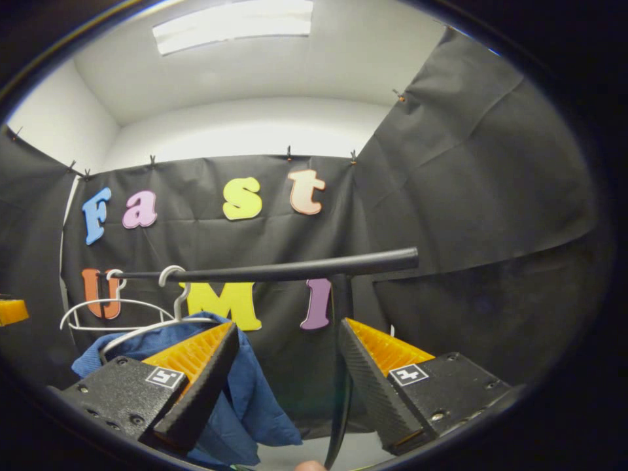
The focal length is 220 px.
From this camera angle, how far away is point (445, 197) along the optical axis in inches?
21.82

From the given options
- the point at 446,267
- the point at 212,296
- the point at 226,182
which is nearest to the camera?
the point at 446,267

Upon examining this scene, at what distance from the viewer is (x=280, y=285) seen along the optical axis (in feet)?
2.967

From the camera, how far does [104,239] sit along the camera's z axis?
1.986 feet

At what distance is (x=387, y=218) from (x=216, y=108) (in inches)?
77.07

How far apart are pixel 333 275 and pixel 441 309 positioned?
61.4 cm

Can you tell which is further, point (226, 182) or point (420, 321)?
point (226, 182)

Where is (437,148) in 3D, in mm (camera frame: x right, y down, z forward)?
(425, -325, 557)

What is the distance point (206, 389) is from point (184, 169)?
1.135 meters

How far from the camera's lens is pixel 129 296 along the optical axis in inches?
24.18

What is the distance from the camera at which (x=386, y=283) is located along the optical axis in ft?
2.864

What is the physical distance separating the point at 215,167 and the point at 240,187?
0.197 m

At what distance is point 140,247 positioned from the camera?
0.712m

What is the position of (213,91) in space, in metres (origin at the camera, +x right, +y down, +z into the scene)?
(-0.967, -1.741, 1.509)

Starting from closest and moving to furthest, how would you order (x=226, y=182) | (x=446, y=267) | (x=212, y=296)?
1. (x=446, y=267)
2. (x=212, y=296)
3. (x=226, y=182)

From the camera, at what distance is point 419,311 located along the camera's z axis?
664mm

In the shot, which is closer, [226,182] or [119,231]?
[119,231]

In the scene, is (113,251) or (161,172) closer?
(113,251)

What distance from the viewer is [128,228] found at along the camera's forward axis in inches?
27.31

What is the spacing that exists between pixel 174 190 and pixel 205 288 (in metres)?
0.568

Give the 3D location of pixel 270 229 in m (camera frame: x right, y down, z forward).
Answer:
(-0.200, -0.030, 0.950)

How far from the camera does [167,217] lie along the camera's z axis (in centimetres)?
80.6

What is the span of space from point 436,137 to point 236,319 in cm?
112.0
